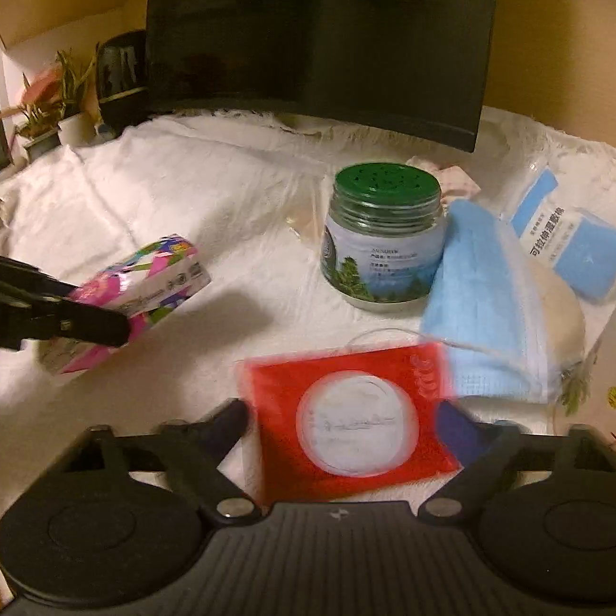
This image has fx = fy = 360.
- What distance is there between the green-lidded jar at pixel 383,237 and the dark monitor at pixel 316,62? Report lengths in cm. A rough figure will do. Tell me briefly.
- About 26 cm.
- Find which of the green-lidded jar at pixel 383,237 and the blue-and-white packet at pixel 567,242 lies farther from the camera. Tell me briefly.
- The blue-and-white packet is the farther one.
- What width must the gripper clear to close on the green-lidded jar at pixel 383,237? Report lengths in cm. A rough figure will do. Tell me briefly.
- Probably around 7 cm.
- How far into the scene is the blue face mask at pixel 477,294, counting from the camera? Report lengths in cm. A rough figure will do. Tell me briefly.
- Its depth is about 18 cm.
